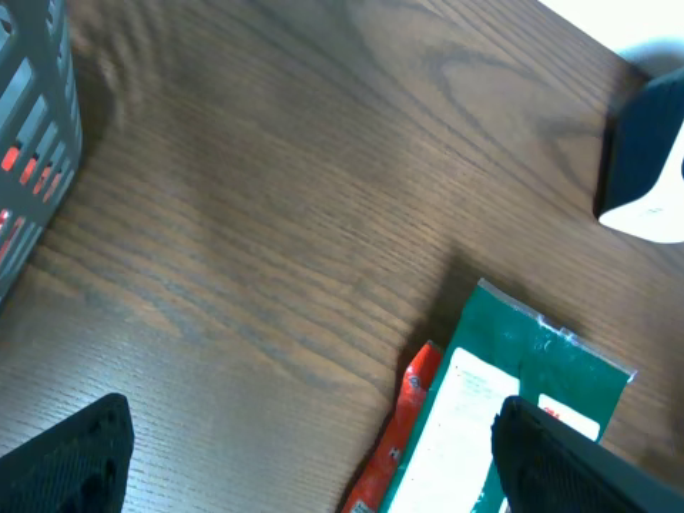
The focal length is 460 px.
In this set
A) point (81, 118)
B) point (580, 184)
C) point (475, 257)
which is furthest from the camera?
point (580, 184)

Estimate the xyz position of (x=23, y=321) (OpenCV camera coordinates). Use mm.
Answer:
(-176, 36, 242)

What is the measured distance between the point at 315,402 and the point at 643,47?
40.2 centimetres

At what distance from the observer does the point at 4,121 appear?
0.109 meters

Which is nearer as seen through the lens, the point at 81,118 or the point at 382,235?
the point at 81,118

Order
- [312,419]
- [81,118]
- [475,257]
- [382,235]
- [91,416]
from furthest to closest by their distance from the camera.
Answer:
[475,257] > [382,235] > [312,419] > [81,118] > [91,416]

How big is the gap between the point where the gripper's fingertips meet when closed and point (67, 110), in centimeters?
14.1

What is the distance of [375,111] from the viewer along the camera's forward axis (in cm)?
32.9

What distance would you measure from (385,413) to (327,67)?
240mm

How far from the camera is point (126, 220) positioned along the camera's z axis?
26.4 cm

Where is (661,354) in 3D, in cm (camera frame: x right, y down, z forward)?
(27.3, 8.4, 41.3)

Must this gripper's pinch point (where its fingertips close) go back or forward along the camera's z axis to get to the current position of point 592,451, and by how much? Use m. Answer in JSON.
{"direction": "back", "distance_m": 0.023}

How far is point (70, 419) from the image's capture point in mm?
75

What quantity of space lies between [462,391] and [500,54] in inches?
10.34

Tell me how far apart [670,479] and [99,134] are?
1.686ft

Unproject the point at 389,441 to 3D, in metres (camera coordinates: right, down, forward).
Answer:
(0.030, 0.118, 0.299)

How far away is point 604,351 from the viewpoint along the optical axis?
1.279 feet

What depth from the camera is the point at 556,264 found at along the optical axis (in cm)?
37.9

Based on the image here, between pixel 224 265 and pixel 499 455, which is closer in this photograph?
pixel 499 455

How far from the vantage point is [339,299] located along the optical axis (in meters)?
0.310

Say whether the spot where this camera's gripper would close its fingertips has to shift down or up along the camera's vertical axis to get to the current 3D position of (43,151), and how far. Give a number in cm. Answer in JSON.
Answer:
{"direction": "up", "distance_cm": 7.0}

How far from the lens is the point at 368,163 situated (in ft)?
1.065

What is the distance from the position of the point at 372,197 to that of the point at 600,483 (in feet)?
0.881

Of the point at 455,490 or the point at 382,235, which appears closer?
the point at 455,490

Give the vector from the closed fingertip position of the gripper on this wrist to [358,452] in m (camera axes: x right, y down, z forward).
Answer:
(0.018, 0.096, 0.213)

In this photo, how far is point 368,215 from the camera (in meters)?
0.322

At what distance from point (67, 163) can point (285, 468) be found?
21.6cm
